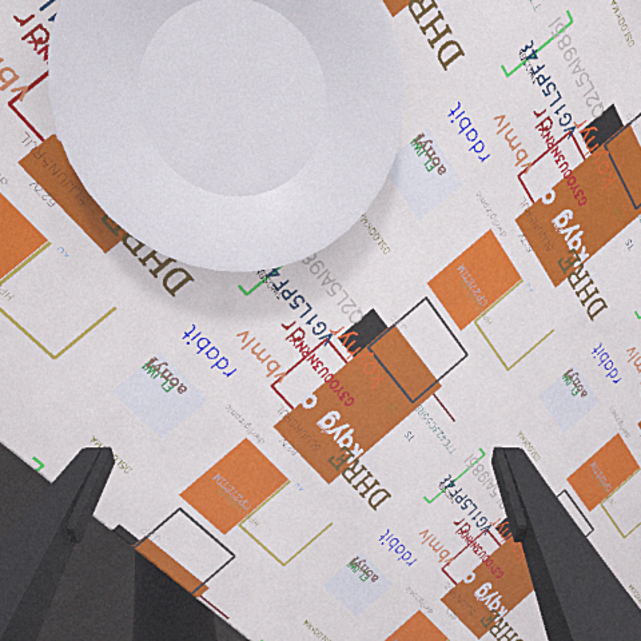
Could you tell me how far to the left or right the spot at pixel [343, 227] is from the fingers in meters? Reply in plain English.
Probably 0.01 m right.
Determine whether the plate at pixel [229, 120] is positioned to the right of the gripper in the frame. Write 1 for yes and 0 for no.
0
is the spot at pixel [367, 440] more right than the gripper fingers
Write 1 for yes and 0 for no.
1
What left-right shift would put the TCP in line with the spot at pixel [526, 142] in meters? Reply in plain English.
It comes to 0.11 m right.
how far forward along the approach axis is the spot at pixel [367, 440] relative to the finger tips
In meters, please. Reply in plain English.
Around 0.18 m to go.
